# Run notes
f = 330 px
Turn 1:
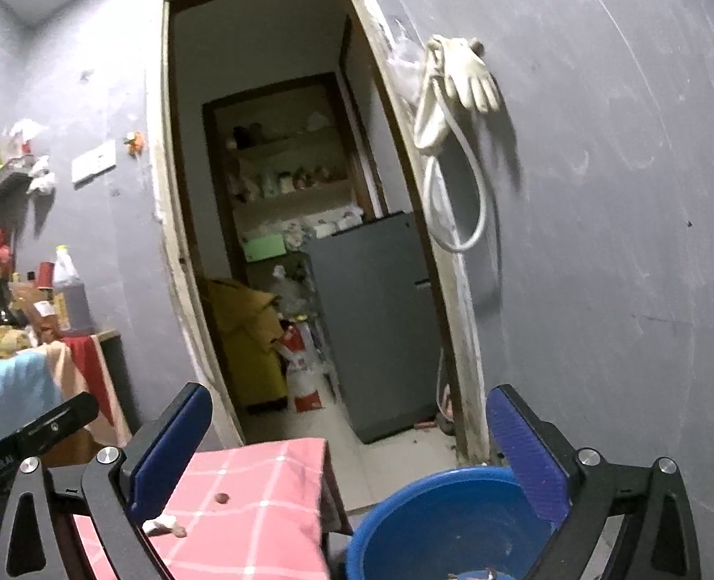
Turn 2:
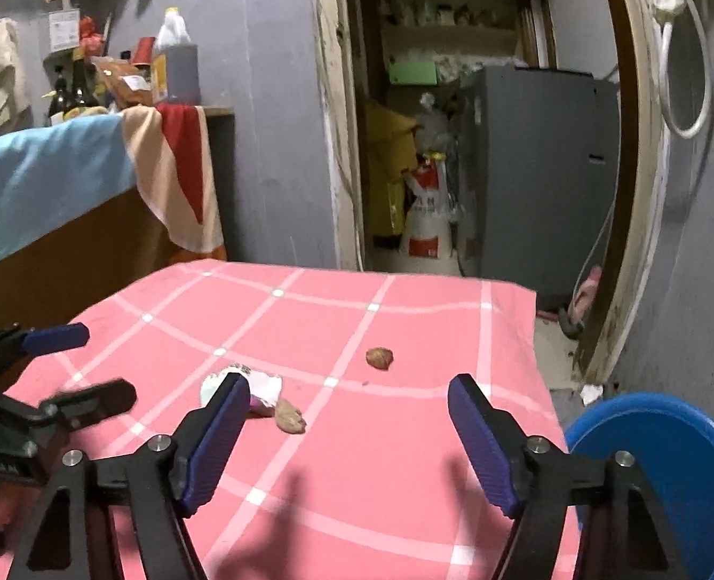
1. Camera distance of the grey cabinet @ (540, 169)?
The grey cabinet @ (540, 169) sits about 84.8 centimeters away.
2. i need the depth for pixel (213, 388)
Looks like 20.3 centimeters.
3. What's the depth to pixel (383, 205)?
It's 159.3 centimeters away.
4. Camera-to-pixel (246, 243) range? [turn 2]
Its depth is about 75.6 centimeters.
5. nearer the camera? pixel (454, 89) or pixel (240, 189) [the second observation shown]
pixel (240, 189)
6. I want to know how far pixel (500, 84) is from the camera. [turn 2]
About 74.6 centimeters.
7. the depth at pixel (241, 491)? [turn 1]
Estimated at 36.0 centimeters.
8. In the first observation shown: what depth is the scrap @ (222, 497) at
Looks like 34.4 centimeters.
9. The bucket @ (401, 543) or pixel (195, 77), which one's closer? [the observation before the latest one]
The bucket @ (401, 543) is the nearer one.
